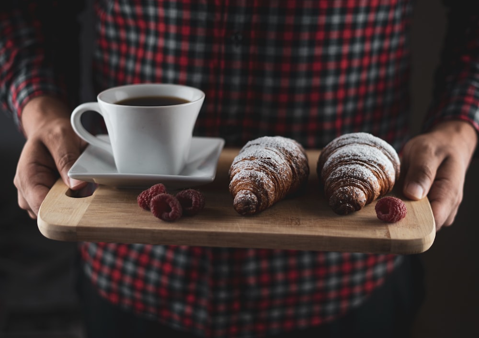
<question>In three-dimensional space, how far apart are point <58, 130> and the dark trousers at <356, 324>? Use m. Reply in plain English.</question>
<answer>A straight line from point <58, 130> to the dark trousers at <356, 324> would be 0.447 meters long.</answer>
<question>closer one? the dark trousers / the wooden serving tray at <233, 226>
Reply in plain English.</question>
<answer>From the camera's viewpoint, the closer of the dark trousers and the wooden serving tray at <233, 226> is the wooden serving tray.</answer>
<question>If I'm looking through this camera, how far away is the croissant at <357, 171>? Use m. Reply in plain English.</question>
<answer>The depth at the croissant at <357, 171> is 0.665 meters.</answer>
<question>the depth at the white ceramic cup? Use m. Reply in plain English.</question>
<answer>The white ceramic cup appears at a camera distance of 0.681 meters.</answer>
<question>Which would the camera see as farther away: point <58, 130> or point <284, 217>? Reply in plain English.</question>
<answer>From the camera's viewpoint, the farther of point <58, 130> and point <284, 217> is point <58, 130>.</answer>
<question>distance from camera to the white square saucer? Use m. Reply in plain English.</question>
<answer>The z-distance from the camera to the white square saucer is 0.678 meters.</answer>
